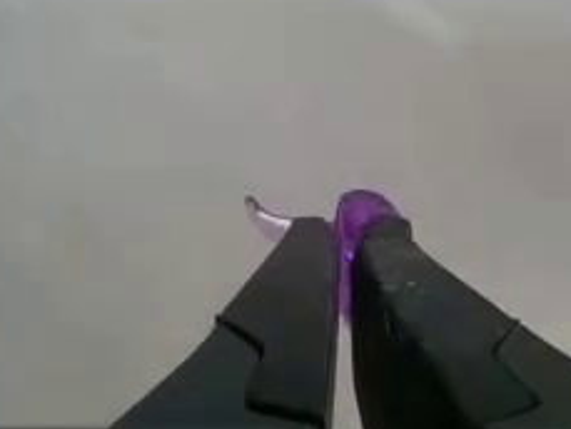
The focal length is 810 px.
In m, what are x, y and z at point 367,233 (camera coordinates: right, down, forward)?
(0.010, 0.002, 0.102)

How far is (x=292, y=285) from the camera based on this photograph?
0.279 feet

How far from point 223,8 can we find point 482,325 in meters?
0.137

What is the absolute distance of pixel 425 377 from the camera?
73 mm

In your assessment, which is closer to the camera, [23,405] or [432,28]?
[432,28]

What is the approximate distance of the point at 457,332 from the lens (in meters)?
0.075

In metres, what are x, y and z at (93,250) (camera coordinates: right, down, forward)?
(-0.054, 0.010, 0.231)

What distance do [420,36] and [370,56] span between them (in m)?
0.012

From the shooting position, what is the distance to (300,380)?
2.63 inches

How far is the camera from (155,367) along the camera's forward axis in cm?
23.2

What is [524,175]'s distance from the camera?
0.569ft

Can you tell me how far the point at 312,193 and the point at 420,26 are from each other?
1.88 inches

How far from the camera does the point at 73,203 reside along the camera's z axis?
23.1cm

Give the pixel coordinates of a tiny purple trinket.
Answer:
(360, 213)

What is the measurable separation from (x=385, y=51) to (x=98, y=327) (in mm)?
118

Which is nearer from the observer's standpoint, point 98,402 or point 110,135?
point 110,135

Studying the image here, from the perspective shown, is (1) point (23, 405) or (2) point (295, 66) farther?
(1) point (23, 405)

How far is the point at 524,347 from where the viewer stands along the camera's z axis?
7.3 centimetres
